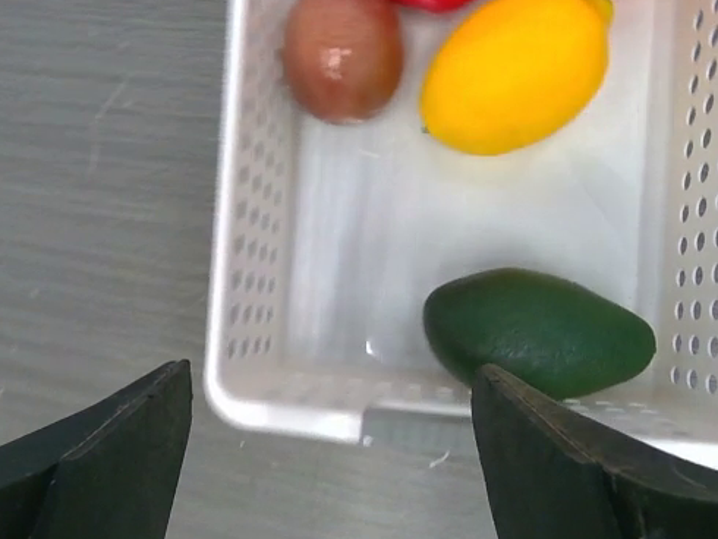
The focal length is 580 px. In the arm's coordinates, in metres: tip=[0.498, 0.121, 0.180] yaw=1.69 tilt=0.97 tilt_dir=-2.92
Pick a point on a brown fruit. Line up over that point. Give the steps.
Brown fruit: pixel (343, 46)
Where the gripper would land: (376, 365)
Offset right in the picture ~ -0.008 m
Offset up in the picture ~ 0.141 m
Picture right, in the arm's axes = (cos(yaw), sin(yaw)) = (cos(1.69), sin(1.69)) = (-0.119, 0.993)
Picture up, in the arm's axes = (-sin(yaw), cos(yaw)) = (-0.993, -0.119)
Move = offset right * picture right + offset up * picture up = -0.008 * (-0.119, 0.993) + 0.141 * (-0.993, -0.119) = (-0.139, -0.025) m
Goal = tip + move = (0.498, 0.121) + (-0.139, -0.025) = (0.359, 0.096) m
Distance to move = sqrt((-0.139)**2 + (-0.025)**2) = 0.141 m
Already lined up (within 0.02 m)? 0.141 >= 0.02, so no
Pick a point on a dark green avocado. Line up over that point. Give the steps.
Dark green avocado: pixel (539, 334)
Where the gripper would land: (376, 365)
Offset right in the picture ~ 0.071 m
Offset up in the picture ~ 0.014 m
Picture right, in the arm's axes = (cos(yaw), sin(yaw)) = (cos(1.69), sin(1.69)) = (-0.119, 0.993)
Picture up, in the arm's axes = (-sin(yaw), cos(yaw)) = (-0.993, -0.119)
Move = offset right * picture right + offset up * picture up = 0.071 * (-0.119, 0.993) + 0.014 * (-0.993, -0.119) = (-0.022, 0.069) m
Goal = tip + move = (0.498, 0.121) + (-0.022, 0.069) = (0.476, 0.190) m
Distance to move = sqrt((-0.022)**2 + 0.069**2) = 0.072 m
Already lined up (within 0.02 m)? 0.072 >= 0.02, so no
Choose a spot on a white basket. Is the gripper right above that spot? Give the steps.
White basket: pixel (242, 169)
Where the gripper would land: (376, 365)
Offset right in the picture ~ -0.049 m
Offset up in the picture ~ 0.083 m
Picture right, in the arm's axes = (cos(yaw), sin(yaw)) = (cos(1.69), sin(1.69)) = (-0.119, 0.993)
Picture up, in the arm's axes = (-sin(yaw), cos(yaw)) = (-0.993, -0.119)
Move = offset right * picture right + offset up * picture up = -0.049 * (-0.119, 0.993) + 0.083 * (-0.993, -0.119) = (-0.077, -0.059) m
Goal = tip + move = (0.498, 0.121) + (-0.077, -0.059) = (0.421, 0.062) m
Distance to move = sqrt((-0.077)**2 + (-0.059)**2) = 0.097 m
Lined up (within 0.02 m)? 0.097 >= 0.02, so no
